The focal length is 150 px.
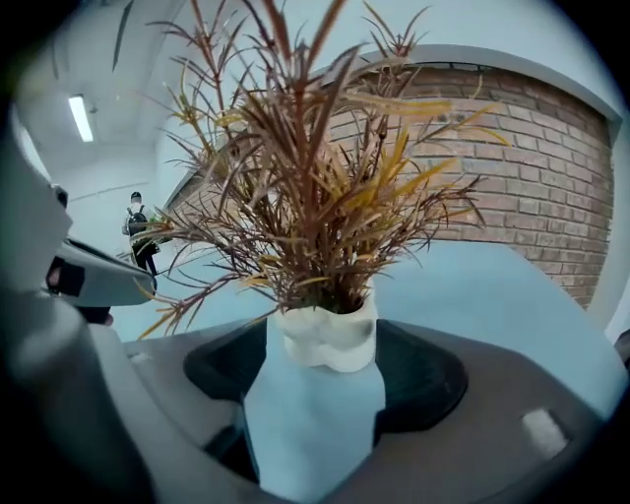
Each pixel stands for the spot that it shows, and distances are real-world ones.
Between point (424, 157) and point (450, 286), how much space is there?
1.420 feet

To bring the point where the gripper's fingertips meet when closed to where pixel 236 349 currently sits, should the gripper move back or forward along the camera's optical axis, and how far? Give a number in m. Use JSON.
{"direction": "back", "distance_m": 0.052}

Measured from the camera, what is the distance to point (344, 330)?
3.86 inches

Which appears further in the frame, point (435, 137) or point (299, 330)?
point (435, 137)

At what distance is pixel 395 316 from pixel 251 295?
253 millimetres

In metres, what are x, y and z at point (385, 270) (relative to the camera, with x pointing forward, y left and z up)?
(0.303, -0.149, -0.046)

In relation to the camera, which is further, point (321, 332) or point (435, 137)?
point (435, 137)

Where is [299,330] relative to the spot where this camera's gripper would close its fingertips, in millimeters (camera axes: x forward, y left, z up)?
(2, 6, -11)

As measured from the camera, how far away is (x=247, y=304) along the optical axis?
0.24 metres

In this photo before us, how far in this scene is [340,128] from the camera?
489mm

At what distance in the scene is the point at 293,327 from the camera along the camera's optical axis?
4.32 inches

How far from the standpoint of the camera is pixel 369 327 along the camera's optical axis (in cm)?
10.1

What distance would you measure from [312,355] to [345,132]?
0.67m

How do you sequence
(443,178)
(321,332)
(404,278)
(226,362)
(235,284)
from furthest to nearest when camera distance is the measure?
(443,178)
(235,284)
(404,278)
(321,332)
(226,362)

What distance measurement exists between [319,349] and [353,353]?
3.0 cm

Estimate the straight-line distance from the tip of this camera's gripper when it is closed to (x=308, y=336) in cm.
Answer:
1.8

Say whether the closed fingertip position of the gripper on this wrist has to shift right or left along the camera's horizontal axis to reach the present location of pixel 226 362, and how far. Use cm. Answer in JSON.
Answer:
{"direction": "left", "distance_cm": 3.1}

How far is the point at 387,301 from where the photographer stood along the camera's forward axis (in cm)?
20.9

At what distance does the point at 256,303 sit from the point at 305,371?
157mm

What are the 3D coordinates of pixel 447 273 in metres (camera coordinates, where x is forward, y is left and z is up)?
(0.245, -0.268, -0.049)

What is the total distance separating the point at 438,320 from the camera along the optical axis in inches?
5.93

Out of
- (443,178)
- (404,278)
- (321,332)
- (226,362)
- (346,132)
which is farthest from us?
(346,132)

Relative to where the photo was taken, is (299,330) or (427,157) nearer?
(299,330)

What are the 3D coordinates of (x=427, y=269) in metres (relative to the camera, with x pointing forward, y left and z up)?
(0.275, -0.239, -0.043)

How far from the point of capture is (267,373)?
4.84 inches

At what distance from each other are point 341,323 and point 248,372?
67 millimetres

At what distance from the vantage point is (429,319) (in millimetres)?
157
